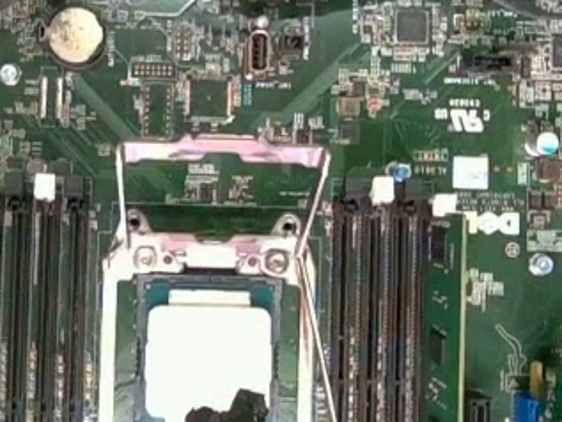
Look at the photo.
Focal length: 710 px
the point at (507, 227) depth from viewpoint	27.3 cm
the point at (132, 73) depth from viewpoint	24.9 cm
the point at (156, 410) depth from viewpoint	24.8 cm
the point at (101, 110) depth from viewpoint	24.8 cm
the point at (509, 257) depth from viewpoint	27.4 cm
the point at (499, 96) depth from viewpoint	27.1 cm
measured depth of the point at (546, 87)	27.3 cm
